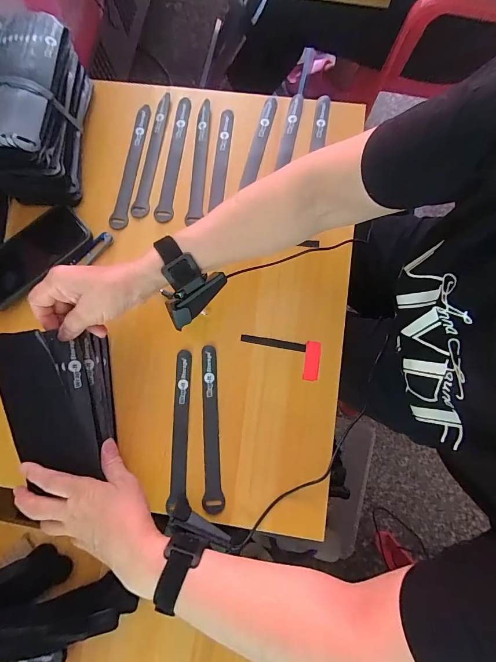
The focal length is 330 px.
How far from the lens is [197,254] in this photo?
345mm

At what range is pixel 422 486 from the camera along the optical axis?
90.6 centimetres

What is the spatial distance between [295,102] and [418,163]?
0.25 meters

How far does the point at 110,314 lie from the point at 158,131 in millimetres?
327

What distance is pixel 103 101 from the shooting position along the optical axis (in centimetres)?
51.7

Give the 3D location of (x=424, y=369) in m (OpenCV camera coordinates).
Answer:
(0.173, 0.038, 0.323)

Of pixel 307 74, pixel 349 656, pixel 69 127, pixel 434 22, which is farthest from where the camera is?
pixel 307 74

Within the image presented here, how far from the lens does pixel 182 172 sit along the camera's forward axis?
18.69 inches

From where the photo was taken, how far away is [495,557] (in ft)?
0.77

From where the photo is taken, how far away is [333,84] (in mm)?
1020

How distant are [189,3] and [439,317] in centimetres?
144.9

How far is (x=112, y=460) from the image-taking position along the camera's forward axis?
1.218 feet

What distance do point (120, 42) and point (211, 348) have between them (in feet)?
3.77

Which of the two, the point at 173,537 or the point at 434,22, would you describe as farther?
the point at 434,22

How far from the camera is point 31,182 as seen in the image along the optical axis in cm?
43.2

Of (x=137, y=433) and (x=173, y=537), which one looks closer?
(x=173, y=537)

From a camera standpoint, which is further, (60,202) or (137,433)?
(60,202)

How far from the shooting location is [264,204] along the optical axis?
0.34 m

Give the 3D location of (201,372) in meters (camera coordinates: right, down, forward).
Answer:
(-0.060, 0.054, 0.426)

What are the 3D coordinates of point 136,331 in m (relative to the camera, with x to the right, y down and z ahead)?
(-0.141, 0.000, 0.416)

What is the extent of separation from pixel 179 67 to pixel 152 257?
1268 millimetres

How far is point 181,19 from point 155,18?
9.7 cm

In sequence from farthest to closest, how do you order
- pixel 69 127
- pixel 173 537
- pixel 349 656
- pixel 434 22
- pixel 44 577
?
pixel 434 22, pixel 69 127, pixel 44 577, pixel 173 537, pixel 349 656
